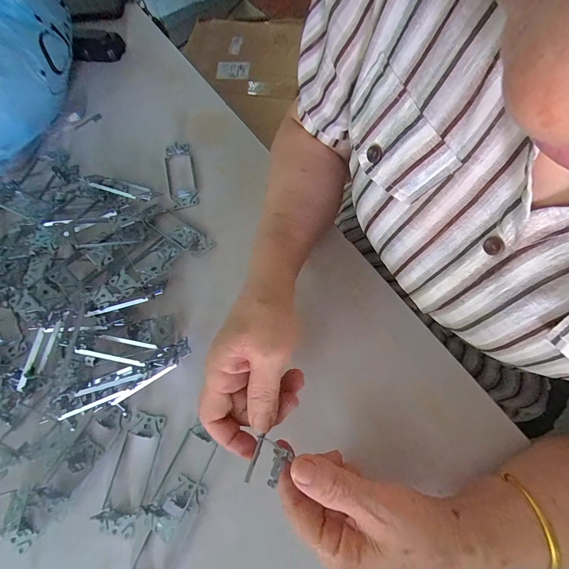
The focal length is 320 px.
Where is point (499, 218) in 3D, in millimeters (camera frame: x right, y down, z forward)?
(144, -44, 211)

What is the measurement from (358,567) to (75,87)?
0.641 m

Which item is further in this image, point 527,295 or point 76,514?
point 76,514

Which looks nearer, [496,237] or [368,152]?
[496,237]

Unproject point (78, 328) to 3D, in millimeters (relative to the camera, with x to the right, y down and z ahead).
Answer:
(-221, 47, 338)

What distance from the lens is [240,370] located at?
25.0cm

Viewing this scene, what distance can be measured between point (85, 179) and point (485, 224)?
1.498 feet

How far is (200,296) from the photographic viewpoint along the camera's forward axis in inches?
14.41

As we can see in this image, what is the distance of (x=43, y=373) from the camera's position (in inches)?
13.35

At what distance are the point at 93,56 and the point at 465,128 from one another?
58.4cm

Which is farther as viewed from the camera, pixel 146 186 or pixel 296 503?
pixel 146 186

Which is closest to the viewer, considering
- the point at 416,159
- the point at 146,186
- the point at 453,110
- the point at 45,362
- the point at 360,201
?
the point at 453,110

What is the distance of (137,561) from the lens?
0.282 metres

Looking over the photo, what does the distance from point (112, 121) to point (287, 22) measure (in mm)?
956

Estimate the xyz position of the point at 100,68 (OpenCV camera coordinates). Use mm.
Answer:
(-294, -346, 505)

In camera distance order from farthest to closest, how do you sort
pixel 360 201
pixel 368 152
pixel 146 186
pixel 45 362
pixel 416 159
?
pixel 146 186 → pixel 45 362 → pixel 360 201 → pixel 368 152 → pixel 416 159

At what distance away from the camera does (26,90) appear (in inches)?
15.92

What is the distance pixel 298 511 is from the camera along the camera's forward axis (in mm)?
230

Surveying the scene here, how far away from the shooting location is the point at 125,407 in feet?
1.064

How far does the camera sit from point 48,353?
34.2 cm

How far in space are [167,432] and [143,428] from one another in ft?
0.082

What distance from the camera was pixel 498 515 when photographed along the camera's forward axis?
228mm

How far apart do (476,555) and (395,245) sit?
0.224m
